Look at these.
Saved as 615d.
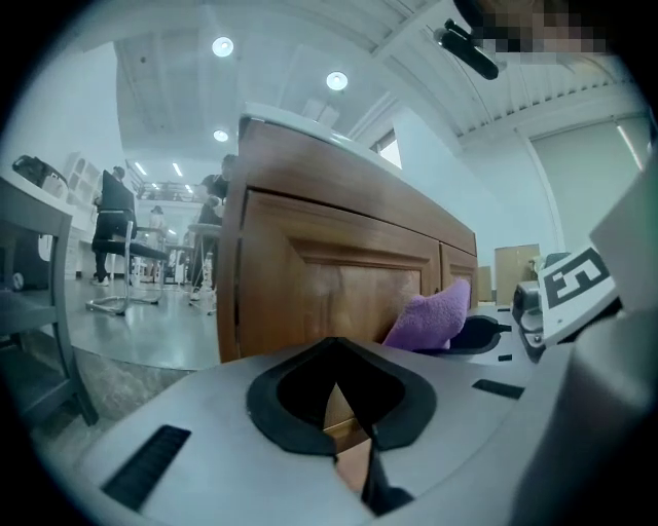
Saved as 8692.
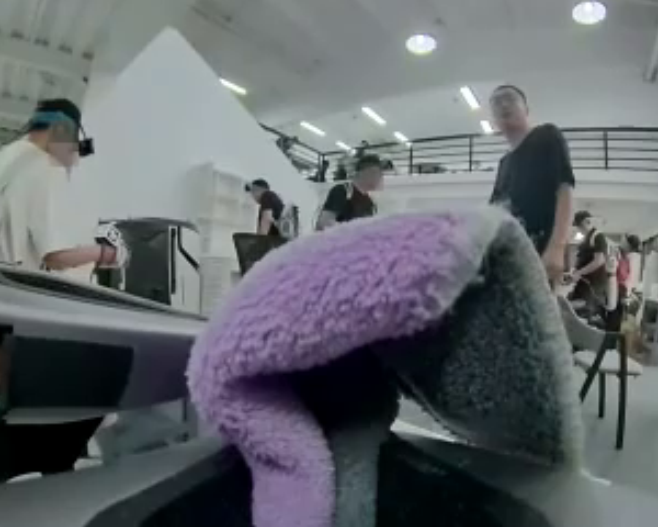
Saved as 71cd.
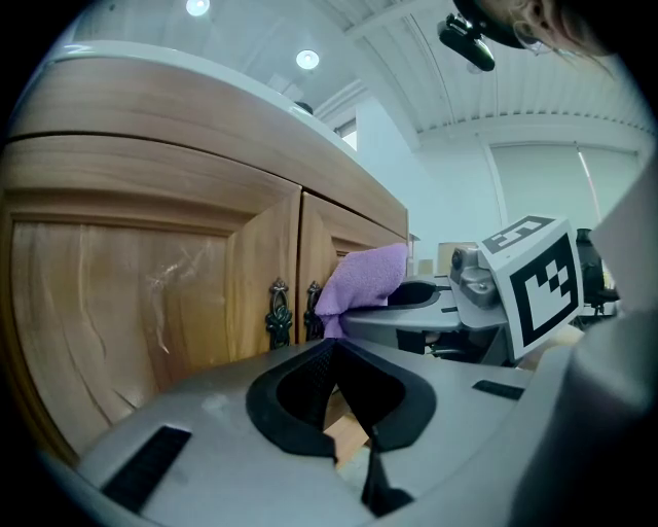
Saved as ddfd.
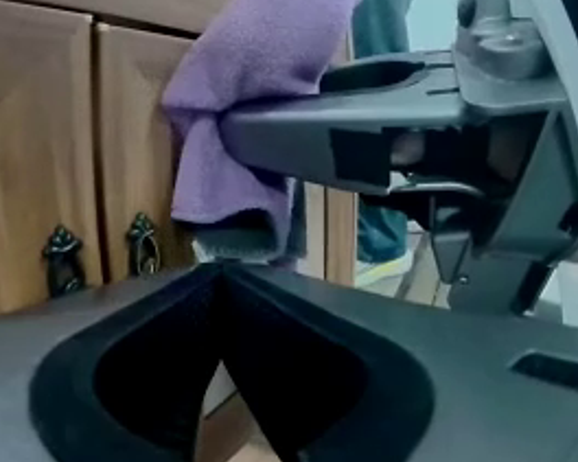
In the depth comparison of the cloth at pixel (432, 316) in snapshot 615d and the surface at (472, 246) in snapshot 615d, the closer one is the cloth at pixel (432, 316) in snapshot 615d.
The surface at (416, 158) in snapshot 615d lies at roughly 250.4 cm from the camera.
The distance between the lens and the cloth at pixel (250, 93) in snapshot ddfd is 12.6 cm.
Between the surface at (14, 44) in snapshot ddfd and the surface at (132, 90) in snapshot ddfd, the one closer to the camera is the surface at (14, 44) in snapshot ddfd.
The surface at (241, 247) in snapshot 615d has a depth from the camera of 10.1 cm.
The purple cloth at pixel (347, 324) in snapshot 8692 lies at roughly 5.8 cm from the camera.
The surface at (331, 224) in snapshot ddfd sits 32.6 cm from the camera.
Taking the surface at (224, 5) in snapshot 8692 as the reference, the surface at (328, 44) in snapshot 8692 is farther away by 77.3 cm.
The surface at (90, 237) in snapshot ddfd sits 11.2 cm from the camera.
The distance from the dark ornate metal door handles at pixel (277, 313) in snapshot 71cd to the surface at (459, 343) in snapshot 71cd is 13.5 cm.
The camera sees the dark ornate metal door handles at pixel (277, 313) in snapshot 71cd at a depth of 10.6 cm.
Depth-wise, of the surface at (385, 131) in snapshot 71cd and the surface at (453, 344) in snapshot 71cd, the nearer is the surface at (453, 344) in snapshot 71cd.
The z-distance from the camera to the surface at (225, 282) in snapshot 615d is 9.3 cm.
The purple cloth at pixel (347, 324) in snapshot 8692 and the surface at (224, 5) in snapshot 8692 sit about 582.4 cm from each other.
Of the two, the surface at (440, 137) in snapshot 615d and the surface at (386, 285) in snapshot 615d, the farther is the surface at (440, 137) in snapshot 615d.
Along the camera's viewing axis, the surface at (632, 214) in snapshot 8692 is 391.8 cm out.
